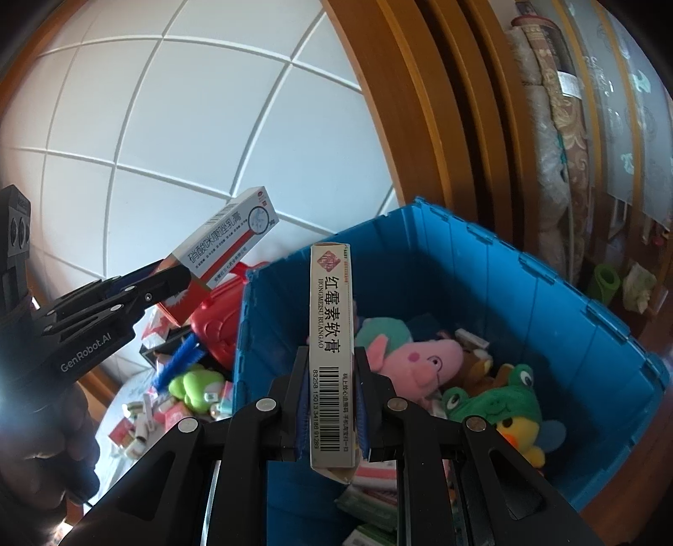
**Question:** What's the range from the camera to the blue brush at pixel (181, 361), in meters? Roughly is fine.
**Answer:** Close to 0.59 meters.

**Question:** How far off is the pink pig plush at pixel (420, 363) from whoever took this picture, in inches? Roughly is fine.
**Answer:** The depth is 12 inches.

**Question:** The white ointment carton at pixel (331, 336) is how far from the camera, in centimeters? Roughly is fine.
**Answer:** 12 centimeters or so.

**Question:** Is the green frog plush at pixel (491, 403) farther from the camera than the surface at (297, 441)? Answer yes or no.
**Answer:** yes

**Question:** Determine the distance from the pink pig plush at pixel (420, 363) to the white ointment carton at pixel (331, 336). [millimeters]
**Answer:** 233 millimeters

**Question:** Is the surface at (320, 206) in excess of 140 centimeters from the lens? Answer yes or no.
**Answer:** no

